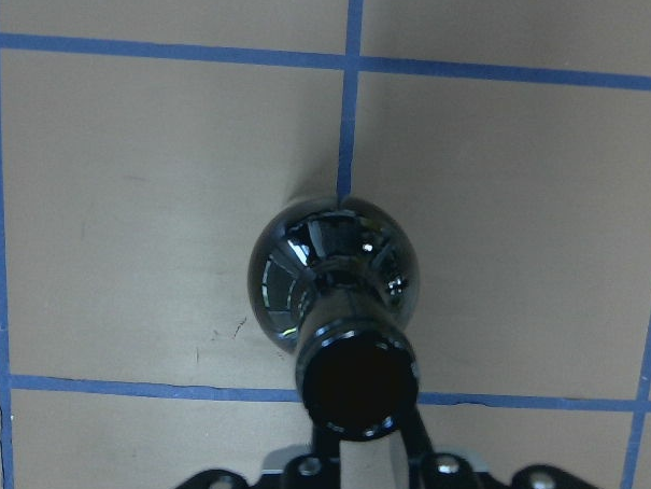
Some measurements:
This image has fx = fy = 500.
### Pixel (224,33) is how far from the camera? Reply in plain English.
Roughly 33.2cm from the viewpoint.

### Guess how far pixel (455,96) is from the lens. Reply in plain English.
34.3cm.

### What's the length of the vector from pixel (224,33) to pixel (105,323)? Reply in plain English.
It's about 22.0cm.

